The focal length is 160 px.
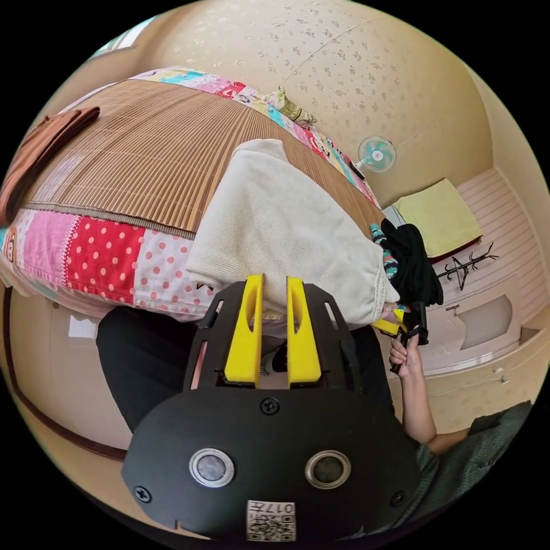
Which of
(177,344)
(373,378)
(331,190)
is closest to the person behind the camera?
(177,344)

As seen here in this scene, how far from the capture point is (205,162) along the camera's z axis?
0.284 meters

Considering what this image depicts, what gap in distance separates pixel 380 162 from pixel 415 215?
1.005m

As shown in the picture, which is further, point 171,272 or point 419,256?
point 419,256

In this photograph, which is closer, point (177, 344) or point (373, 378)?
point (177, 344)

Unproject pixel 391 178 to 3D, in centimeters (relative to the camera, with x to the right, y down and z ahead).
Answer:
(151.5, -135.2, 156.0)

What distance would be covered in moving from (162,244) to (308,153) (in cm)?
89.5

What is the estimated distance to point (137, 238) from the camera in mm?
179

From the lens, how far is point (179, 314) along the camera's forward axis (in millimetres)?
220

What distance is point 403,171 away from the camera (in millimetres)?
1417

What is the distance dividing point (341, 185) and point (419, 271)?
2.061 ft

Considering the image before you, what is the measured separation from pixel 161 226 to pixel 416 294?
0.894 meters

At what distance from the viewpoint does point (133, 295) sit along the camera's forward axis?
18.0 centimetres

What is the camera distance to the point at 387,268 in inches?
25.97

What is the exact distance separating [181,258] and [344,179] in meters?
1.154

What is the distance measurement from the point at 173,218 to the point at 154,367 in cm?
23.9

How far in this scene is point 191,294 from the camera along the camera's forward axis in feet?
0.705

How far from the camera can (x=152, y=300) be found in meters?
0.197

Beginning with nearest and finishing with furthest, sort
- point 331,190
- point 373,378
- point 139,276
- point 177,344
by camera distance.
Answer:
point 139,276 → point 177,344 → point 373,378 → point 331,190

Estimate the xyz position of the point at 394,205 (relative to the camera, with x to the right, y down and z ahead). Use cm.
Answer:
(171.6, -110.2, 184.4)

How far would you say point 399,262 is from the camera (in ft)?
2.136

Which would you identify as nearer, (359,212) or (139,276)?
(139,276)

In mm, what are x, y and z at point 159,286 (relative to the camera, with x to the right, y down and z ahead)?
(-168, 7, 198)
